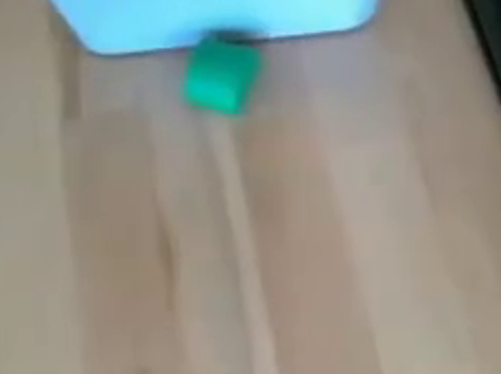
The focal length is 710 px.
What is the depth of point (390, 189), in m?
0.38
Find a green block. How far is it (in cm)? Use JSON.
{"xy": [226, 62], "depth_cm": 38.8}
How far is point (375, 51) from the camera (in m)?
0.41
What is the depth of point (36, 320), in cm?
36.2
